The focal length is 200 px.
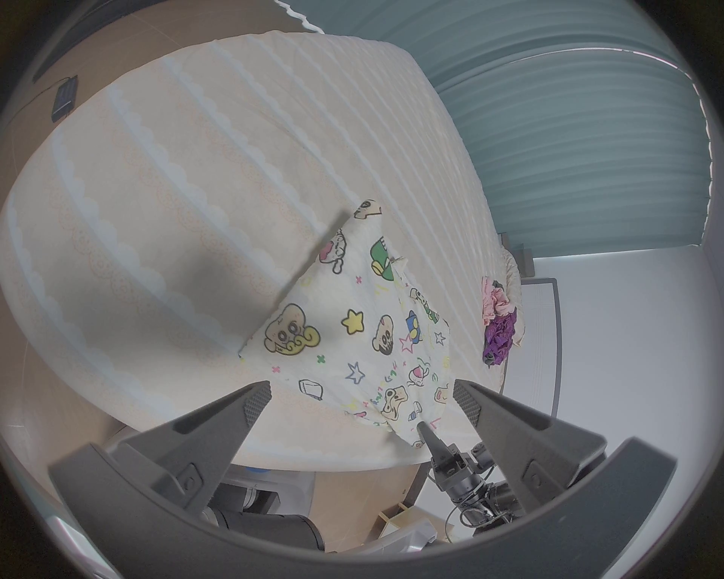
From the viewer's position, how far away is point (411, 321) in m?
0.27

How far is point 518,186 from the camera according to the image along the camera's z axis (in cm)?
115.7

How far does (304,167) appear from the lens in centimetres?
20.6

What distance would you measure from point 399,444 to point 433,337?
217 mm

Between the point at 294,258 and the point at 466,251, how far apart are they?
1.967 feet

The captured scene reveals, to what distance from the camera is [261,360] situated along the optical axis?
6.00 inches

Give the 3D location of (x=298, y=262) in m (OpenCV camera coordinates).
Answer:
(-0.065, -0.029, 0.199)

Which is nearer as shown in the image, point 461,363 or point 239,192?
point 239,192

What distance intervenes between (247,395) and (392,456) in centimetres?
36.0

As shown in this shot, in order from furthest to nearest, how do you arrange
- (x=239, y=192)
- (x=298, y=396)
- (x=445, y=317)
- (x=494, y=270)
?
(x=494, y=270) > (x=445, y=317) > (x=298, y=396) > (x=239, y=192)

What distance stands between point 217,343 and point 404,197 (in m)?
0.37

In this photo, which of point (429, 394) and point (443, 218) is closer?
point (429, 394)

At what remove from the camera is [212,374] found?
0.13m

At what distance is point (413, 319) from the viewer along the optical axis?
26.9 cm

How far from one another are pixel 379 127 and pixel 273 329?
0.41 metres

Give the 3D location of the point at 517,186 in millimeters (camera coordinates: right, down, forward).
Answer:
(1229, -813, 1166)

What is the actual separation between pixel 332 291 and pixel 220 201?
0.437ft

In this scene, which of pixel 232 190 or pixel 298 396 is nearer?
pixel 232 190

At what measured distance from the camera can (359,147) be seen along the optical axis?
27.6cm

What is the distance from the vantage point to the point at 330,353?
0.17 metres

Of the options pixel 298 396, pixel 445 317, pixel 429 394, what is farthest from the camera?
pixel 445 317

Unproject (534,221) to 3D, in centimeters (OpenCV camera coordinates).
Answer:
(153.3, -61.1, 132.6)

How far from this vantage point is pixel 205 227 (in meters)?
0.14
